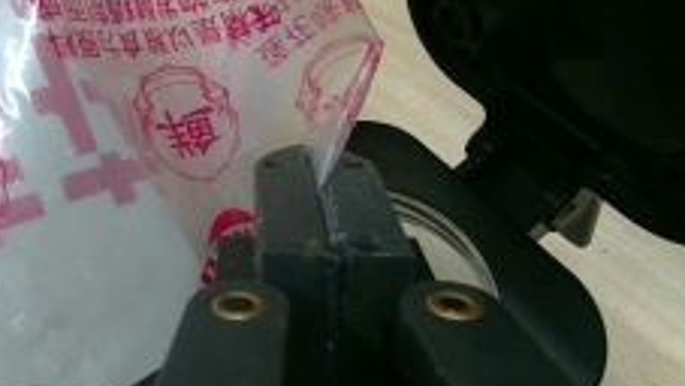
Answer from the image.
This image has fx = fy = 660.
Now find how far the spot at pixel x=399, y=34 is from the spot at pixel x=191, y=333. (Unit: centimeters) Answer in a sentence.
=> Measured in 3D, the distance from the spot at pixel x=191, y=333 to the spot at pixel x=399, y=34 is 21.2 cm.
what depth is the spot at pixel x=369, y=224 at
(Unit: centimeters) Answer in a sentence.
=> From where the picture was taken, the spot at pixel x=369, y=224 is about 8.7 cm away.
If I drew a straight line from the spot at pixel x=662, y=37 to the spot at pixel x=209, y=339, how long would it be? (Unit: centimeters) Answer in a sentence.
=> From the spot at pixel x=662, y=37 to the spot at pixel x=209, y=339 it is 7.3 cm.
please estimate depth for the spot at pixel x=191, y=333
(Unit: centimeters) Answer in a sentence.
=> Measured from the camera, the spot at pixel x=191, y=333 is 6.7 cm away.
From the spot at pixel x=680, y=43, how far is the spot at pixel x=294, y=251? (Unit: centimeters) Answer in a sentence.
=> Taking depth into account, the spot at pixel x=680, y=43 and the spot at pixel x=294, y=251 are 5.9 cm apart.
